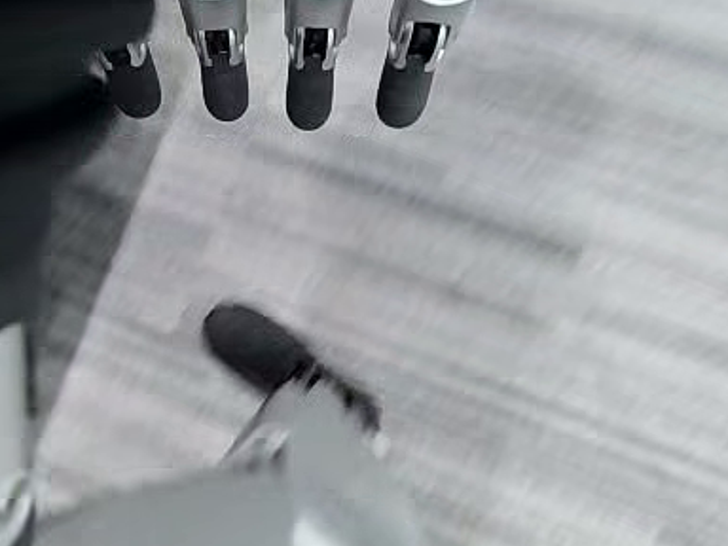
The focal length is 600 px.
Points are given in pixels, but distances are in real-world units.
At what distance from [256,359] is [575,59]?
41.0 centimetres

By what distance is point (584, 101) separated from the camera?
598 millimetres

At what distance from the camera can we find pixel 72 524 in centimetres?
15.8

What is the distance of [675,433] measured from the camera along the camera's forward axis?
1.893 ft

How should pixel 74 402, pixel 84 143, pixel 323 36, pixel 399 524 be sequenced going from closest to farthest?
pixel 84 143 → pixel 323 36 → pixel 399 524 → pixel 74 402

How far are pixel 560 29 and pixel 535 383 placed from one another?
1.096 feet

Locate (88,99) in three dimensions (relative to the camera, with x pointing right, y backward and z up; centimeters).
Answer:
(-3.1, -6.3, 2.0)

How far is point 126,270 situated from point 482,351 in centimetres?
34.7

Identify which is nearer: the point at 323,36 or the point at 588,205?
the point at 323,36

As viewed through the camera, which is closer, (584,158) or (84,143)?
(84,143)

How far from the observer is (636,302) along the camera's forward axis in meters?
0.585

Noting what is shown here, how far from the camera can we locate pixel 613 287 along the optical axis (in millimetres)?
586

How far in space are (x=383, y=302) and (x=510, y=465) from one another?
180 mm

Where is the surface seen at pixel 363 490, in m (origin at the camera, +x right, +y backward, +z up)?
(-0.001, -0.299, -0.106)

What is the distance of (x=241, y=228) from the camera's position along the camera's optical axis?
0.568m

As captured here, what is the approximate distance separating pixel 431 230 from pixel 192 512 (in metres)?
0.423

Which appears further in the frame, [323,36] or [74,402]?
[74,402]

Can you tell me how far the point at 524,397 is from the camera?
0.572 meters

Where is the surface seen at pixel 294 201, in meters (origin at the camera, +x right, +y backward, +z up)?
(-0.067, -0.574, 0.069)

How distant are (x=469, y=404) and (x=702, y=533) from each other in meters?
0.216

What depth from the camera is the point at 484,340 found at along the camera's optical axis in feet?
1.884

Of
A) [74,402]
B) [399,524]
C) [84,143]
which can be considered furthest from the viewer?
[74,402]

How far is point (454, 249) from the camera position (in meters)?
0.579
